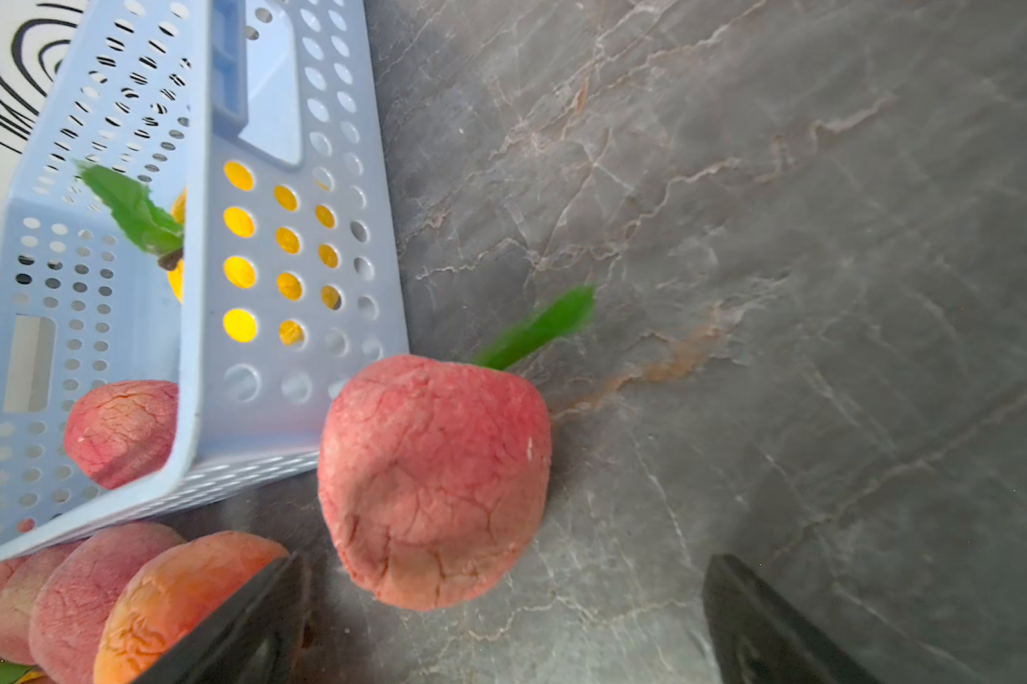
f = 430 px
Operator: Planning a pinch grasp on the lone pink peach: how wide is it? Give it in cm.
Robot: ~5.7 cm
Operator: Please tell me the depth of the lone pink peach as seen from the camera. Give it in cm.
Robot: ~9.9 cm
